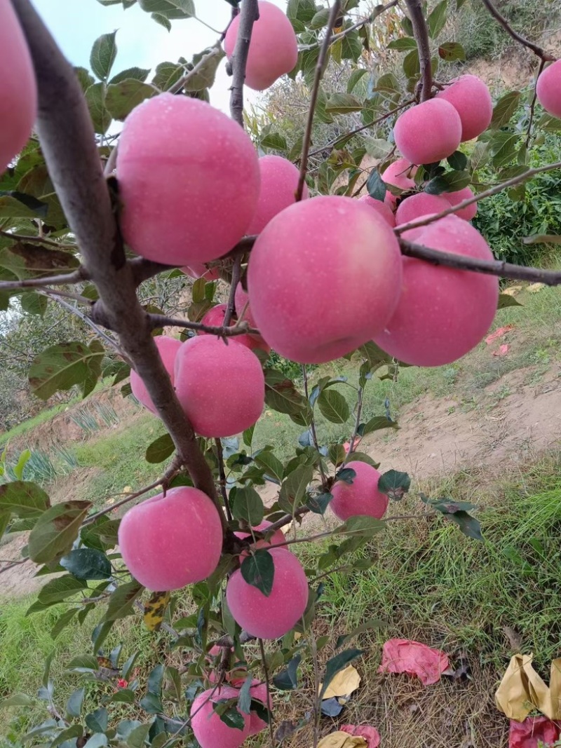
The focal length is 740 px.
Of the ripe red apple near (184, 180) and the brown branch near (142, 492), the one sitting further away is the brown branch.
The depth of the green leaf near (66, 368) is 56.0cm.
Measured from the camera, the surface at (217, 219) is 36.1cm away.
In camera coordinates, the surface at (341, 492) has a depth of 78.9cm.
